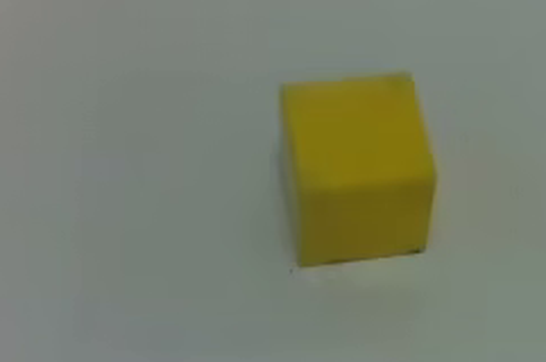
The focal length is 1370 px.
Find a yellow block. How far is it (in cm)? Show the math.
Location: (356, 148)
Opposite edges: (350, 80), (370, 255)
Size in pixels = sqrt((370 - 350)^2 + (255 - 80)^2) = 176 px
True size ≈ 5.2 cm
Depth = focal length * true size / size in pixels = 1370 * 5.2 / 176 = 40.5 cm
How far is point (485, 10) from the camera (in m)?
0.474
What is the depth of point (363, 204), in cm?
39.0
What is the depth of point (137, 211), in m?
0.422
